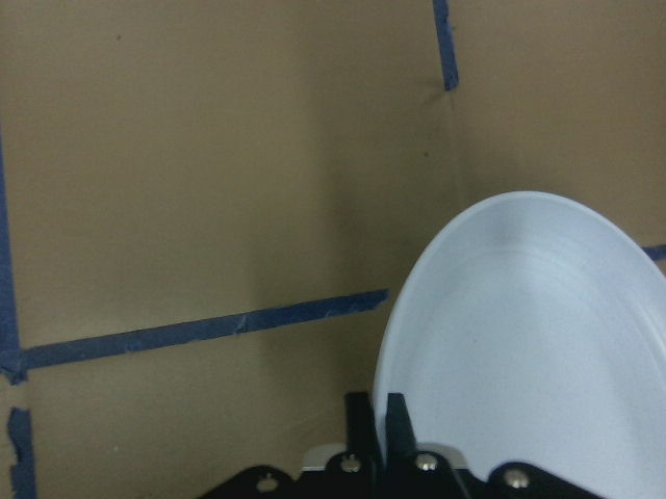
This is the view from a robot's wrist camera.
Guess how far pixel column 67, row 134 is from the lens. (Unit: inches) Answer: About 8.8 in
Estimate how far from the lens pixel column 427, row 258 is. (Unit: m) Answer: About 0.189 m
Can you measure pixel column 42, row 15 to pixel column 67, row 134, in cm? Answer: About 6.0 cm
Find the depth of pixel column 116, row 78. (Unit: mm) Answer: About 233 mm
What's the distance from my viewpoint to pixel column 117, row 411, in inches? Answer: About 8.5 in
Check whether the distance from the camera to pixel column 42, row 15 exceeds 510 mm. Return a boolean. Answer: False
